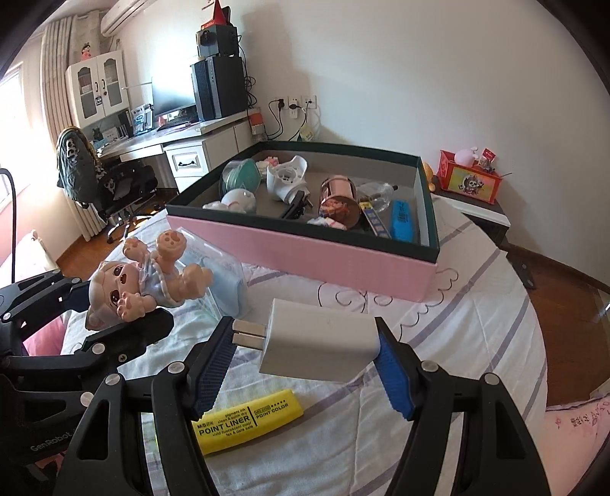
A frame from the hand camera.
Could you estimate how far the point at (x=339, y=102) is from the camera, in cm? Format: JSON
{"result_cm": 108.8}
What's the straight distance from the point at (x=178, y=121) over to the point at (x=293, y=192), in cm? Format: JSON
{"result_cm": 156.2}
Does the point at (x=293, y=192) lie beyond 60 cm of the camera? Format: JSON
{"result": false}
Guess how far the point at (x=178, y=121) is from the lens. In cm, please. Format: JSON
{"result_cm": 126.0}
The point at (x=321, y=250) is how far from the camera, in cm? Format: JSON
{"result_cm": 19.0}
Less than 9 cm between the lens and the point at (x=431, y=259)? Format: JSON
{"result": false}
